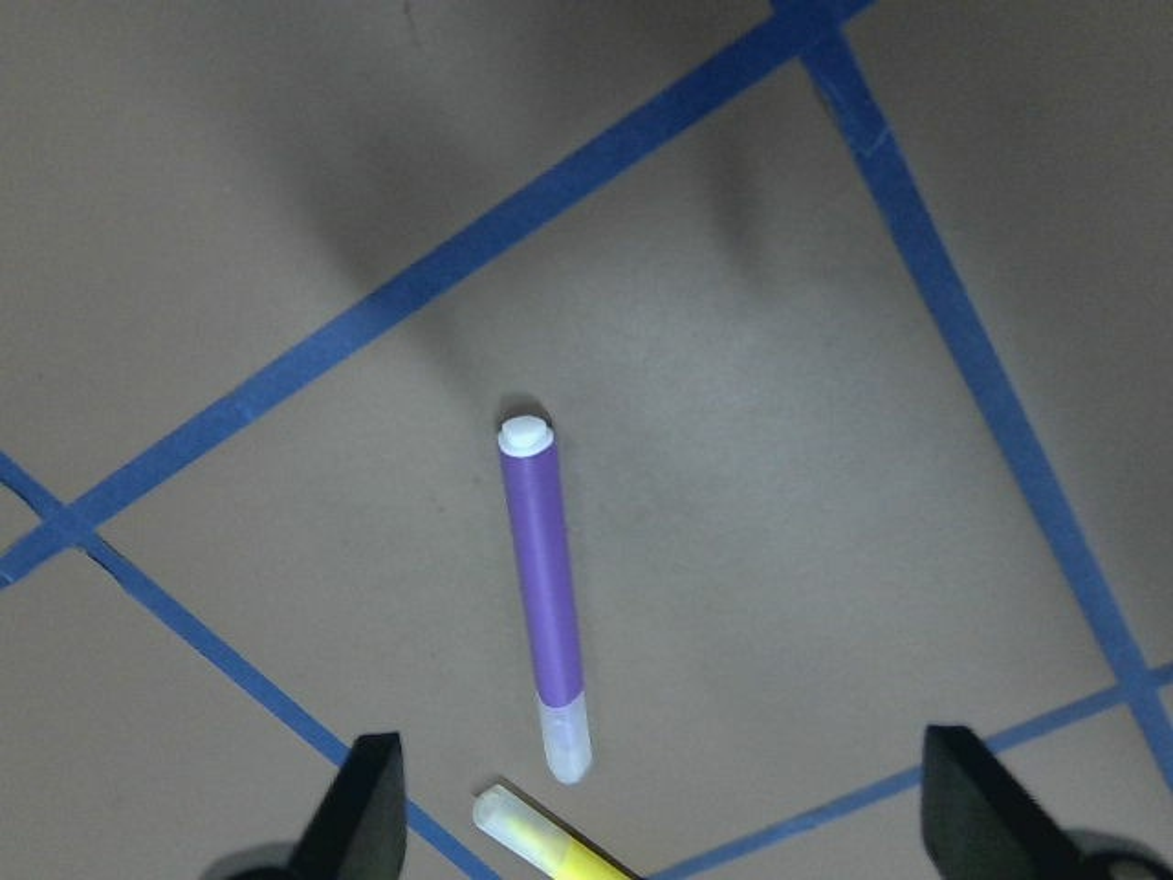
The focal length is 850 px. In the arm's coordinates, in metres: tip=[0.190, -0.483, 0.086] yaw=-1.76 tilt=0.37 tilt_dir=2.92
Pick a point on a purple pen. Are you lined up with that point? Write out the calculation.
Purple pen: at (526, 439)
Going straight down, the gripper lands at: (639, 491)
Gap right in the picture ≈ -0.030 m
Gap up in the picture ≈ 0.024 m
Picture right, in the arm's axes = (cos(yaw), sin(yaw)) = (cos(-1.76), sin(-1.76)) = (-0.188, -0.982)
Picture up, in the arm's axes = (-sin(yaw), cos(yaw)) = (0.982, -0.188)
Move = gap right * picture right + gap up * picture up = -0.030 * (-0.188, -0.982) + 0.024 * (0.982, -0.188) = (0.029, 0.025) m
Goal = tip + move = (0.190, -0.483) + (0.029, 0.025) = (0.219, -0.458) m
Distance to move = sqrt(0.029^2 + 0.025^2) = 0.038 m
Lined up (within 0.02 m)? 0.038 >= 0.02, so no
